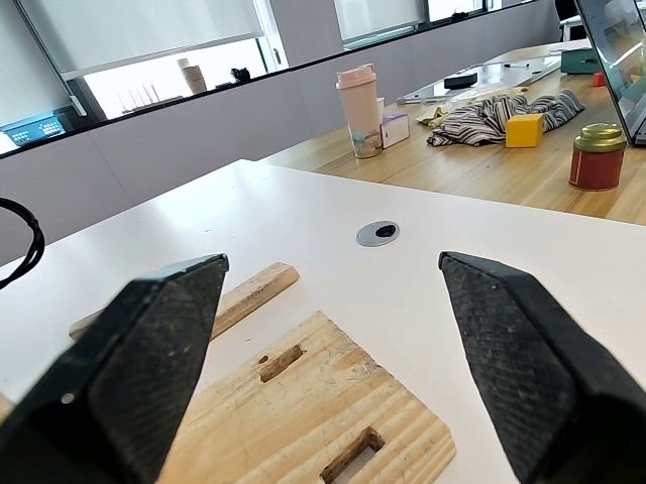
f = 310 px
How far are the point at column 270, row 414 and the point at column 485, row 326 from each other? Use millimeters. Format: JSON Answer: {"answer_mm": 157}
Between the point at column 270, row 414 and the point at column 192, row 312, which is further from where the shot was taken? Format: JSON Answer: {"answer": "point at column 270, row 414"}
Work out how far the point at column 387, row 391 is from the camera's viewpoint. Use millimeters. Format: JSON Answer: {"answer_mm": 178}
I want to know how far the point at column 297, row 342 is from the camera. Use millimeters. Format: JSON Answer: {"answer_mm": 232}
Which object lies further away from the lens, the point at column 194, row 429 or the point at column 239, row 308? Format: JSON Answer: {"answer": "point at column 239, row 308"}
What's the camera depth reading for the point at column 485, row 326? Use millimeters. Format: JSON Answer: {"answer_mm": 75}
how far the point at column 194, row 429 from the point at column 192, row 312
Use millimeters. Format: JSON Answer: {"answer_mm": 162}
